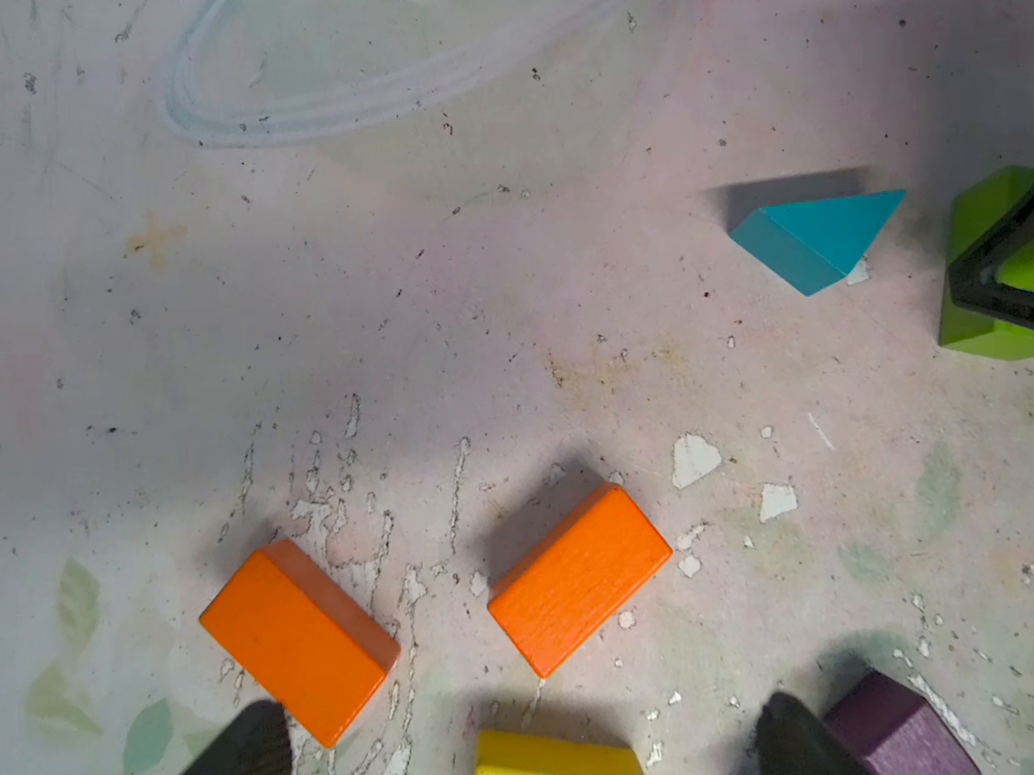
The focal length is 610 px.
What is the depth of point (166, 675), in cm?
22.6
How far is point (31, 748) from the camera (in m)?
0.22
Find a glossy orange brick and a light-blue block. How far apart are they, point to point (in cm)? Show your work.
Glossy orange brick: pixel (280, 617), depth: about 20.3 cm
Light-blue block: pixel (811, 242), depth: about 22.0 cm
Offset in the image plane: about 21.8 cm
Depth offset = 22.0 - 20.3 = 1.7 cm
Total distance = sqrt(offset in the image plane^2 + depth offset^2) = sqrt(21.8^2 + 1.7^2) = 21.9 cm
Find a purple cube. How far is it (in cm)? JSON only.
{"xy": [884, 723], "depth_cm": 20.6}
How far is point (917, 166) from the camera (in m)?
0.26
